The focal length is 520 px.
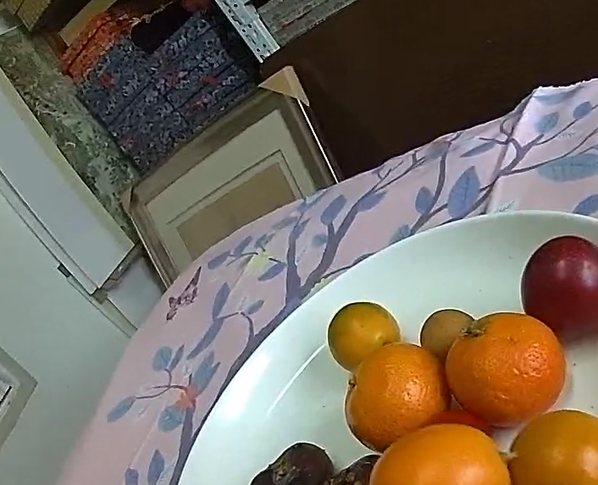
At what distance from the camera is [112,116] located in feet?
4.839

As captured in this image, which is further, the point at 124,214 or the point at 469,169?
the point at 124,214

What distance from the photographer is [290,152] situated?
1.141m

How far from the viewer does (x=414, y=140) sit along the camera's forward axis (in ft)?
3.488

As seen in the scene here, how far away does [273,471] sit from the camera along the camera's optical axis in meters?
0.222

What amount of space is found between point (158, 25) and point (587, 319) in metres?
1.488

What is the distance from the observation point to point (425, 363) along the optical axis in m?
0.191

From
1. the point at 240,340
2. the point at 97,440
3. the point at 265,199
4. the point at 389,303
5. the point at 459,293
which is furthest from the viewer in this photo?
the point at 265,199

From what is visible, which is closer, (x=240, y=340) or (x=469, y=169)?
(x=469, y=169)

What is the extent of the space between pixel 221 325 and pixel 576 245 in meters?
0.327

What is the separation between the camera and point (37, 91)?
53.95 inches

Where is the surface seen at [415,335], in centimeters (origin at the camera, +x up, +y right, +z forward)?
(-4.8, 6.1, 26.4)

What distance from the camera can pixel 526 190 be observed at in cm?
31.3

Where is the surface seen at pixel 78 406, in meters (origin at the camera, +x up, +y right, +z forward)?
(-0.387, -0.605, 1.254)

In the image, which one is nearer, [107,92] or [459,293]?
[459,293]

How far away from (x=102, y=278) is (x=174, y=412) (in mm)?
1127

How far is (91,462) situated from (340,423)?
299 mm

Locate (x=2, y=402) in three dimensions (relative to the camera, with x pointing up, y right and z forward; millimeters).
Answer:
(-348, -804, 1175)

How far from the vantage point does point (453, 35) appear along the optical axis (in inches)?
36.18

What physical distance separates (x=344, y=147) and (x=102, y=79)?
78.7 cm

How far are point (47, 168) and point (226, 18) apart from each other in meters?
0.645

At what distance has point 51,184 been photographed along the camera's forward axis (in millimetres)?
1363

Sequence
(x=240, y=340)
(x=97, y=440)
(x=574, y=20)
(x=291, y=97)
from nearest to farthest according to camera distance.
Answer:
(x=240, y=340), (x=97, y=440), (x=574, y=20), (x=291, y=97)
